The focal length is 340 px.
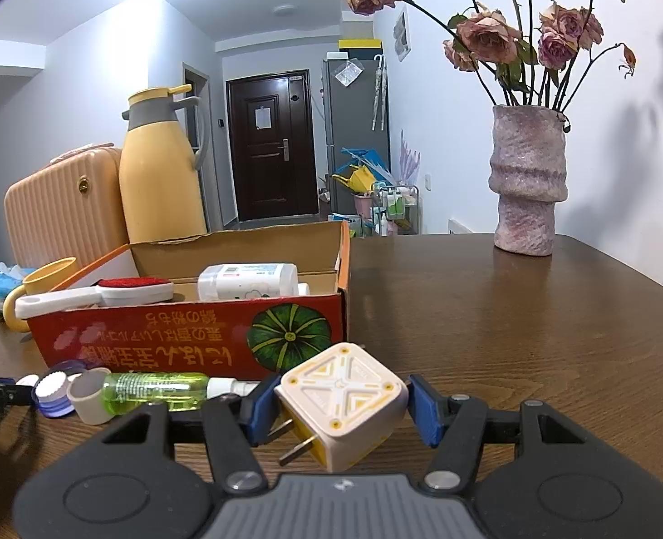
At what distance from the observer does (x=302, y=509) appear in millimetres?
45

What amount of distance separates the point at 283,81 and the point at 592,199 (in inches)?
178.04

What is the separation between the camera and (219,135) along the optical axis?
4.112 m

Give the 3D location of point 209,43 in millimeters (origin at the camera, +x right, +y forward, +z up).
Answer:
(-1613, 3506, 3002)

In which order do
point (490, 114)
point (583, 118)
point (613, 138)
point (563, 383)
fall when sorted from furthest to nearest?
point (490, 114) > point (583, 118) > point (613, 138) > point (563, 383)

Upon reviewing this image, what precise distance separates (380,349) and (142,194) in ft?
1.413

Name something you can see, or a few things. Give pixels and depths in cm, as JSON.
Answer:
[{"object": "cream-and-yellow cube-shaped plug adapter", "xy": [342, 398], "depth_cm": 11.3}]

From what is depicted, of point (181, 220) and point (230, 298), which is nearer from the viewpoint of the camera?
point (230, 298)

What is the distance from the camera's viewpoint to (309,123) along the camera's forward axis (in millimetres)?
4305

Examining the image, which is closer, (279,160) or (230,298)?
(230,298)

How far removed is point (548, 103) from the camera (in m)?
0.386

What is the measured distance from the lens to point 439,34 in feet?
4.065

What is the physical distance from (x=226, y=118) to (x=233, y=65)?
81.3 cm

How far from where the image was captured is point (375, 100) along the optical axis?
107.61 inches

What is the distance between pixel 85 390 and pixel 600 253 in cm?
77.2

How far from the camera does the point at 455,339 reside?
277 millimetres

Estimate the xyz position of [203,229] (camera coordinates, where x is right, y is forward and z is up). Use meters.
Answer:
(-0.218, 0.545, 0.070)

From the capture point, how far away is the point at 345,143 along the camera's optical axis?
2.859 metres
